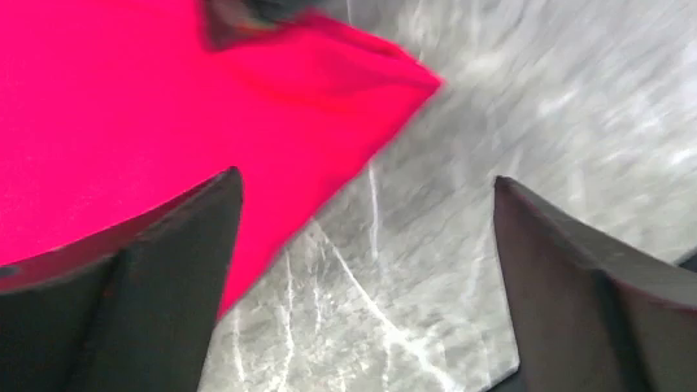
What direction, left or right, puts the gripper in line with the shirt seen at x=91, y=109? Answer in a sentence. Relative to the gripper, the shirt seen at x=91, y=109 is on the left.
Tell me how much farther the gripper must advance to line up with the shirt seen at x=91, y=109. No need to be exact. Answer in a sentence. Projected onto the approach axis, the distance from the fingertips to the shirt seen at x=91, y=109 comes to 0.08 meters.
